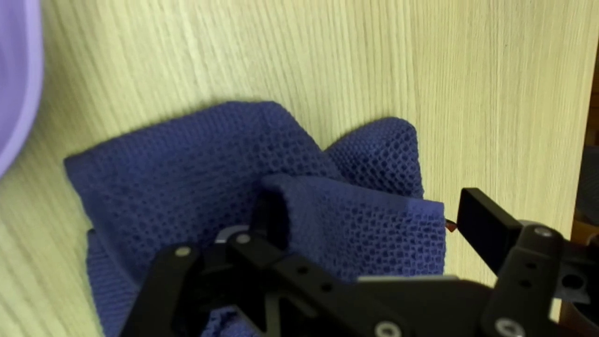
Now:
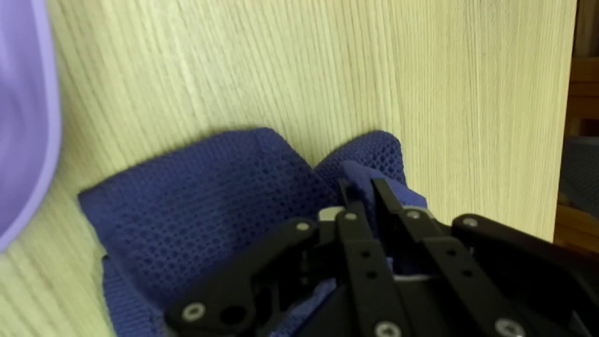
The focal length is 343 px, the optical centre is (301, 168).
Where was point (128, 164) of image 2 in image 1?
[121, 131]
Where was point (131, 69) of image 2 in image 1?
[129, 25]
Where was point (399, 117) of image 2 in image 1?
[415, 104]
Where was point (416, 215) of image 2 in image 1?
on the gripper
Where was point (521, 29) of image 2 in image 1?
[545, 22]
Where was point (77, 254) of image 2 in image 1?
[61, 225]
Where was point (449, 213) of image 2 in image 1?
hidden
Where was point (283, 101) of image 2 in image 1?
[293, 76]
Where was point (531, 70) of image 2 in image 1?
[554, 67]
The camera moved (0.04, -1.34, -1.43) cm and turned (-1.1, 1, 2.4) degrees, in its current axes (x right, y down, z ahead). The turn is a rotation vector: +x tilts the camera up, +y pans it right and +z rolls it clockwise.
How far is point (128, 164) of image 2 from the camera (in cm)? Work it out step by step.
In image 1: (121, 131)
Lens distortion: small
With the camera's turn undone = (121, 131) rotated by (1.1, -1, -2.4) degrees = (111, 132)
Parallax in y = 132 - 164 = -32 px
Pixels from centre = 132 - 168 = -36 px
Depth = (focal length * move down - pixels from centre * move ahead) / parallax = (343 * (-1.34) - (-36) * (-1.43)) / (-32) = (-459.62 - 51.48) / (-32) = -511.1 / (-32) = 16.0 cm
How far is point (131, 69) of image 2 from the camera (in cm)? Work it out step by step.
In image 1: (129, 25)
Lens distortion: small
With the camera's turn undone = (129, 25) rotated by (1.1, -1, -2.4) degrees = (114, 23)
Parallax in y = 23 - 69 = -46 px
Pixels from centre = 23 - 168 = -145 px
Depth = (focal length * move down - pixels from centre * move ahead) / parallax = (343 * (-1.34) - (-145) * (-1.43)) / (-46) = (-459.62 - 207.35) / (-46) = -666.97 / (-46) = 14.5 cm
